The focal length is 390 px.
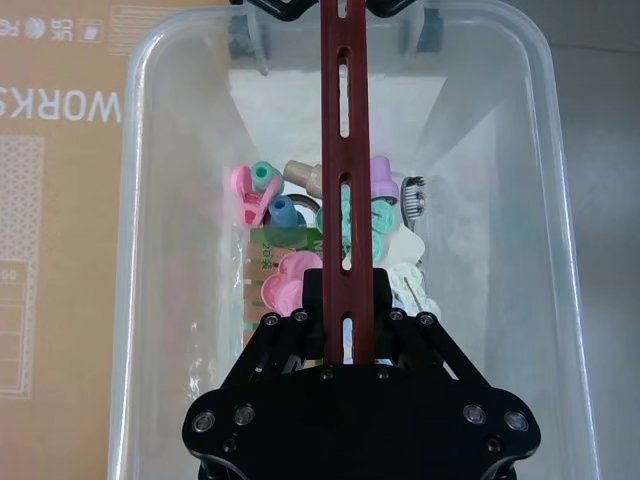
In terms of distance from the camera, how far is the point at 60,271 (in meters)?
0.480

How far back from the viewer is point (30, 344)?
1.573ft

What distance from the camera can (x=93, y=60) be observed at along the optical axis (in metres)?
0.479

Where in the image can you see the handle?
(345, 150)

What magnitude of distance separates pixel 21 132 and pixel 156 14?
0.726 ft

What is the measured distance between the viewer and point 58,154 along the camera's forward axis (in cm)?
47.9

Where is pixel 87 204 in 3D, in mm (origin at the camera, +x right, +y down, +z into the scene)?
(-284, -44, 480)

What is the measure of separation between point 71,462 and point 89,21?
1.785ft

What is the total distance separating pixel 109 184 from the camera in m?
0.480

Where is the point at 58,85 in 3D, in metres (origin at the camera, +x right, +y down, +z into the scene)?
(-0.320, -0.191, 0.479)

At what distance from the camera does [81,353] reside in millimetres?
480

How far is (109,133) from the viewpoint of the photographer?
47.9 cm

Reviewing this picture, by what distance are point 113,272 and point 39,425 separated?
210 millimetres

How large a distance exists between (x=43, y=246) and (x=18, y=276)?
48 mm

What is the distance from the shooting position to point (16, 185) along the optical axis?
0.480 meters
